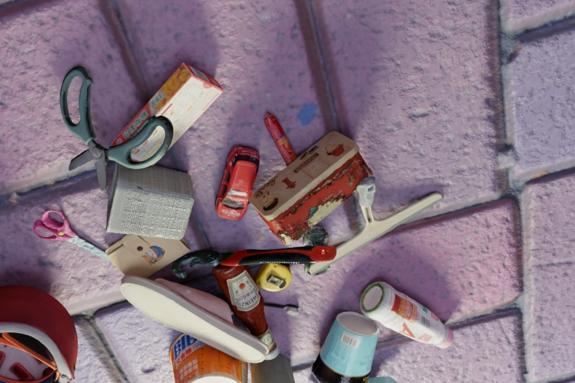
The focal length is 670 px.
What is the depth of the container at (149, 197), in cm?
98.2
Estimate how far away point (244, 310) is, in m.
1.09
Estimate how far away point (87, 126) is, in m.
0.89
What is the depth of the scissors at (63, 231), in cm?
105.4
